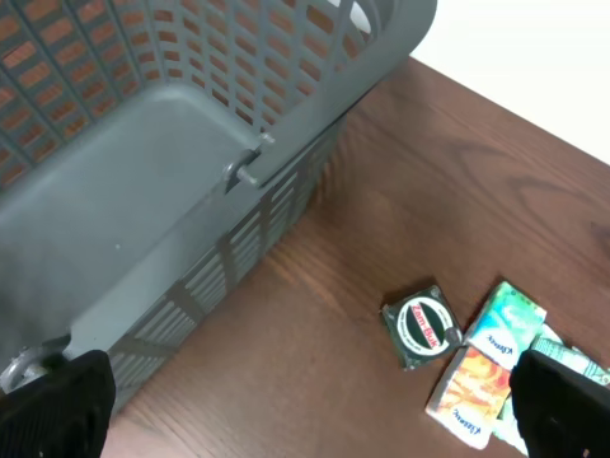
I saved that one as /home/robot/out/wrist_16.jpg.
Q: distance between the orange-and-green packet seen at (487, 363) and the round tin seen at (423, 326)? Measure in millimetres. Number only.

66

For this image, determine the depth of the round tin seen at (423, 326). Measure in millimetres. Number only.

398

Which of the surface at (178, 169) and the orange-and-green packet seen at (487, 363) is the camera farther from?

surface at (178, 169)

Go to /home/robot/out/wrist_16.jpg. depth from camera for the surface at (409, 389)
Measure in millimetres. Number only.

398

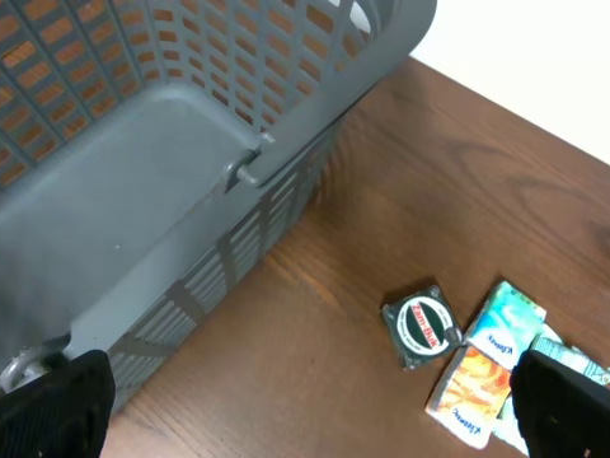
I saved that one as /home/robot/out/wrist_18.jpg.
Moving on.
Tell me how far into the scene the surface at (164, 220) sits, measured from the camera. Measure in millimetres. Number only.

421

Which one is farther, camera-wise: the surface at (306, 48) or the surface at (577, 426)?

surface at (306, 48)

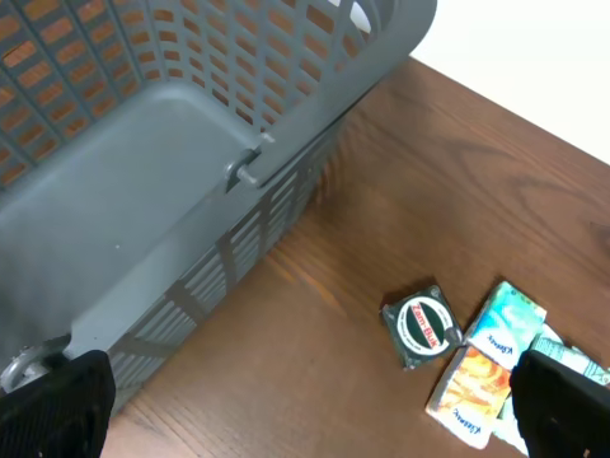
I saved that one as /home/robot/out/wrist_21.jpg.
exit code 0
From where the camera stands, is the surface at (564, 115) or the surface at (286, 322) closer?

surface at (286, 322)

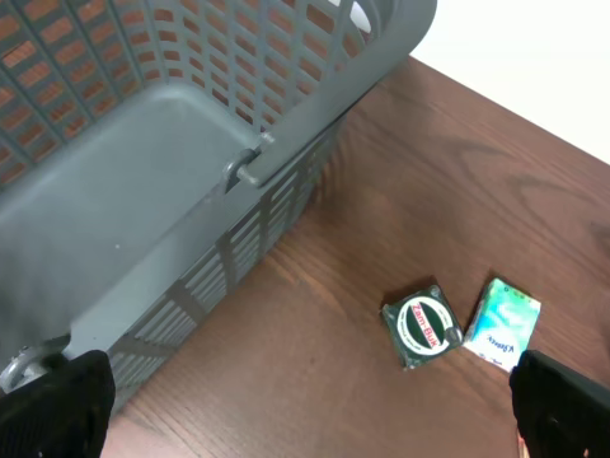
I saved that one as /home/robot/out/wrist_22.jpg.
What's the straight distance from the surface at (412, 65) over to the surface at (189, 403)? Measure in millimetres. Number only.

487

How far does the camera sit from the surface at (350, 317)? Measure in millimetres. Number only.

419

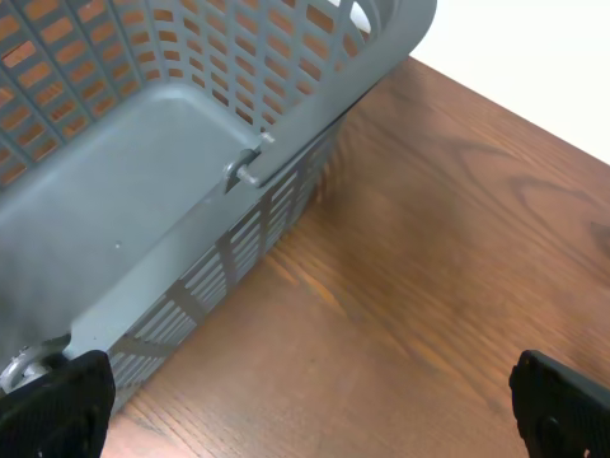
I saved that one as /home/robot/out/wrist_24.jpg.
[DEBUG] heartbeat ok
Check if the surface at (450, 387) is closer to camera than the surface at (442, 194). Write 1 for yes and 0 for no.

1

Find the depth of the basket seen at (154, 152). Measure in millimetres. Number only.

447

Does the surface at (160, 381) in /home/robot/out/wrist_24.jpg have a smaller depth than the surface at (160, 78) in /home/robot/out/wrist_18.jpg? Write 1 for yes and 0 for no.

1

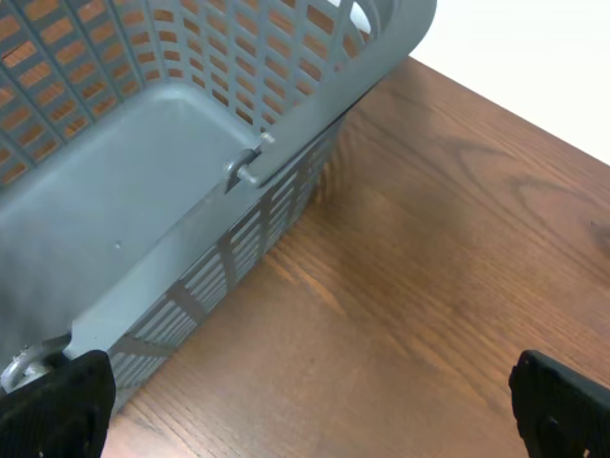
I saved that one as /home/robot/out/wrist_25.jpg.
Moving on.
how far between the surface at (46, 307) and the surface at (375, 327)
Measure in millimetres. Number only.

315

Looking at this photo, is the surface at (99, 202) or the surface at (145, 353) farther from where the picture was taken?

surface at (99, 202)

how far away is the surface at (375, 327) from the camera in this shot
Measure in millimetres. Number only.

420

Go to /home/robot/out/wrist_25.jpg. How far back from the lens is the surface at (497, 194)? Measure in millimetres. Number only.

490

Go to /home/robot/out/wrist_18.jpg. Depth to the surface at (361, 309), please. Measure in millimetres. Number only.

423

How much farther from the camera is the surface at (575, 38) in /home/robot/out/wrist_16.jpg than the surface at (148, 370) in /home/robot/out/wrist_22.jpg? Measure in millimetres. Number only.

93

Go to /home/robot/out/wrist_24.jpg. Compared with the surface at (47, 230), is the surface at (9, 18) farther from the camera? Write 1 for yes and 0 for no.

0

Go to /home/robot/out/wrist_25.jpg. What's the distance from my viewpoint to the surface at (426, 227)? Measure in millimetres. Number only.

467

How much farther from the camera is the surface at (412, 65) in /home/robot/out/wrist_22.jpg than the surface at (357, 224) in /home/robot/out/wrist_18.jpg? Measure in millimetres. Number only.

94

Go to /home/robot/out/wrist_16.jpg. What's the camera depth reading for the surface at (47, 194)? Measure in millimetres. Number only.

416

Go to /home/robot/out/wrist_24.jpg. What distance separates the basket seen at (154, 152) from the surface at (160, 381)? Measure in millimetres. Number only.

235

